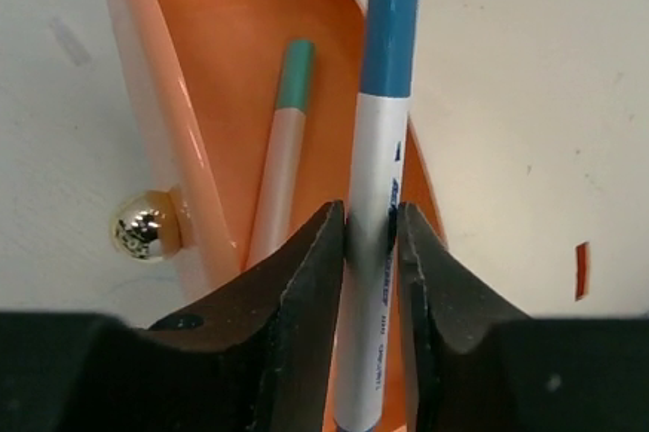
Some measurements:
### Would the tool's pointing direction hit within 0.6 inches of the blue cap at (385, 66)?
Nope.

### whats the distance gripper tips -> the cream cylinder at (574, 115)
Tell me briefly.
The Euclidean distance from the gripper fingertips to the cream cylinder at (574, 115) is 3.7 inches.

### Moving forward 2 inches along where it's aimed, does the hand stay short of the blue cap at (385, 66)?
Nope.

